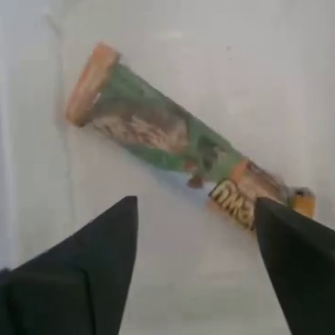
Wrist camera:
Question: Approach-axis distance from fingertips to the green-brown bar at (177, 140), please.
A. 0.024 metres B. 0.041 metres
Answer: B. 0.041 metres

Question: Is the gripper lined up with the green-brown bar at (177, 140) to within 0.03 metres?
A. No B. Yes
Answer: B. Yes

